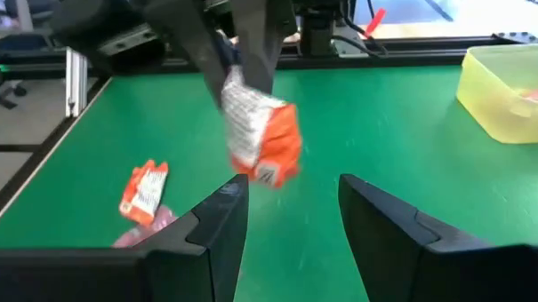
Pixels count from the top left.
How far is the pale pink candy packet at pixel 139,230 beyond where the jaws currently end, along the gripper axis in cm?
12.7 centimetres

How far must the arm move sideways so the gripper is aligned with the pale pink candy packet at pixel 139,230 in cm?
Left 13.8 centimetres

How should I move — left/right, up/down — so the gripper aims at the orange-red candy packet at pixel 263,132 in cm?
Left 1.5 centimetres and up 2.0 centimetres

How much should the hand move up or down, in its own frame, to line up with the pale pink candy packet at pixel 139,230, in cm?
Down 11.6 centimetres

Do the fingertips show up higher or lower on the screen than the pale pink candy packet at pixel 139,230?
Higher

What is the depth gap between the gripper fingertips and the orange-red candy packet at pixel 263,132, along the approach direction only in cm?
0.9 centimetres

